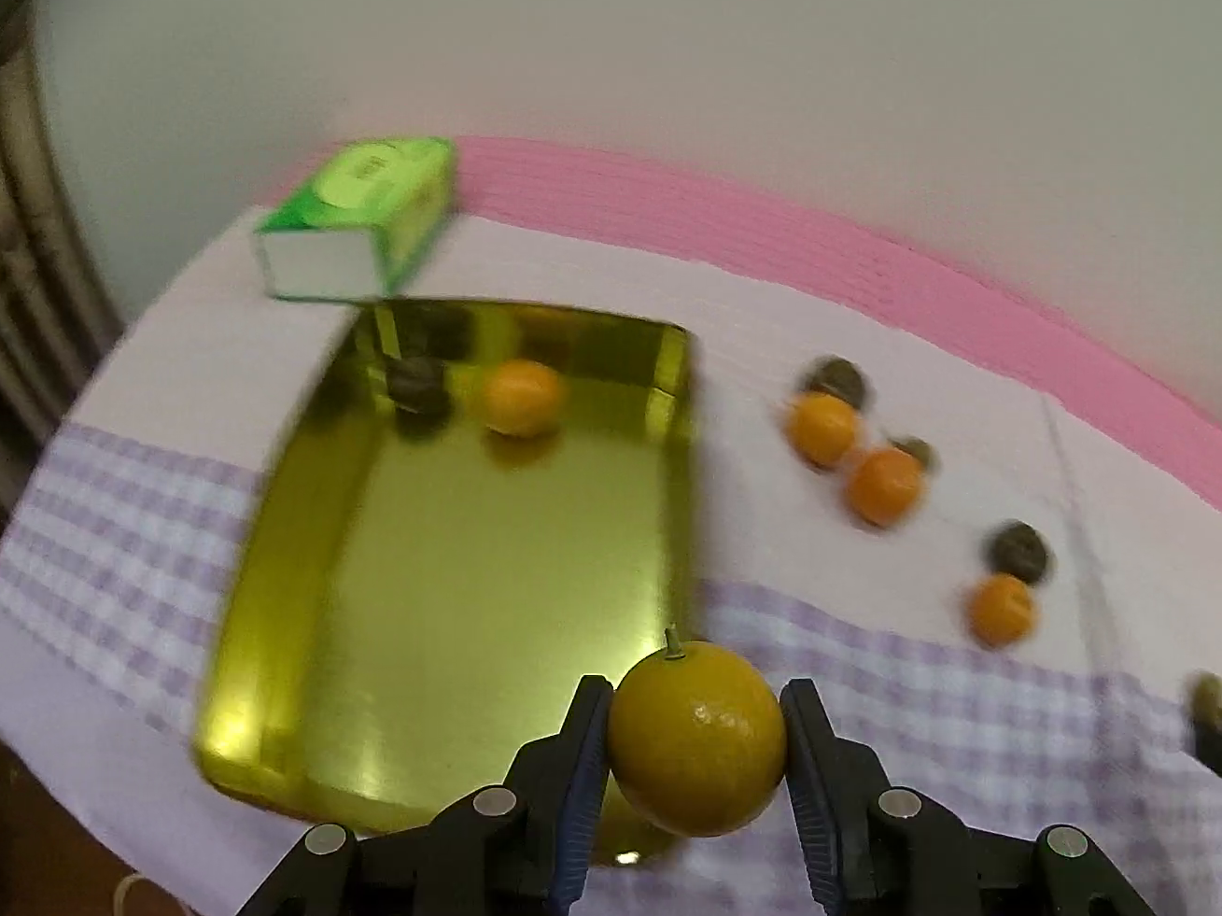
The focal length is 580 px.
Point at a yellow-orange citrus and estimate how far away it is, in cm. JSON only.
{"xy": [697, 753], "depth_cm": 9.2}
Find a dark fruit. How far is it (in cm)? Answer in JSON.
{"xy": [417, 388], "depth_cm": 24.9}
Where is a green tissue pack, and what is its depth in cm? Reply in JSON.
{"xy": [357, 220], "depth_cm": 24.8}
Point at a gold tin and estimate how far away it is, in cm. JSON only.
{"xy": [450, 584], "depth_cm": 22.9}
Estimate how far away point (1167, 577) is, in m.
0.345
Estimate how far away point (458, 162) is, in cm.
39.3
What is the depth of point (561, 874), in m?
0.068
